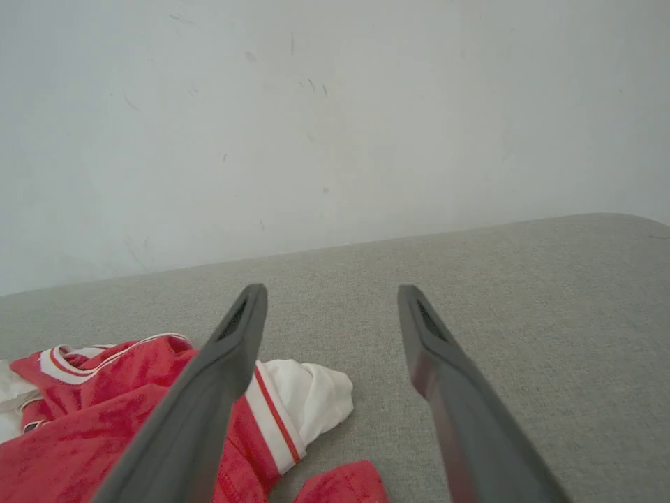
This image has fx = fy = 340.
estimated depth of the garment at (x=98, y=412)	192 mm
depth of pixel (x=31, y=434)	185 mm
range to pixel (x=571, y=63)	484 mm
